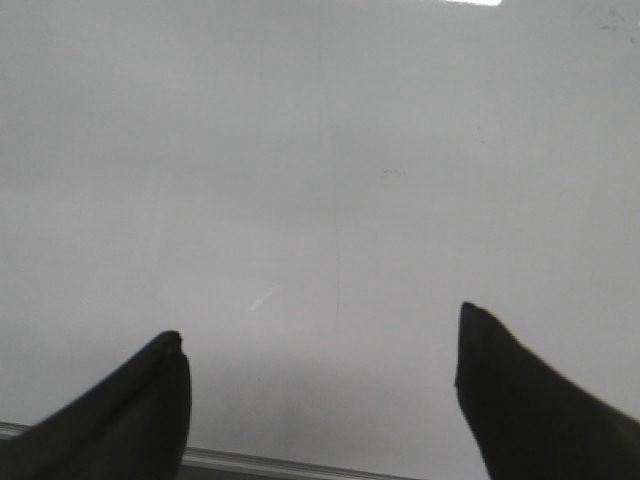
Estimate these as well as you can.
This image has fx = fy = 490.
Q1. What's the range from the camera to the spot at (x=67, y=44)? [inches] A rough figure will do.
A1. 11

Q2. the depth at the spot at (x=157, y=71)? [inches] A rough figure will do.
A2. 11

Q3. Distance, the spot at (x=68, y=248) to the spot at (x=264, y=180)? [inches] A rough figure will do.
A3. 6

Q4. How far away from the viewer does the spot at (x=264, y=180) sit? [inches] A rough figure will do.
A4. 12

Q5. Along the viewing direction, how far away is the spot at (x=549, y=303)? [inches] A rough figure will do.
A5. 12

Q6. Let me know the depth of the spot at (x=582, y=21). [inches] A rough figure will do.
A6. 10

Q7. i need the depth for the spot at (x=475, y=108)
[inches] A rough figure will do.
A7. 11

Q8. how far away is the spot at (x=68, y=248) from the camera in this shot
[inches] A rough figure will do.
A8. 13

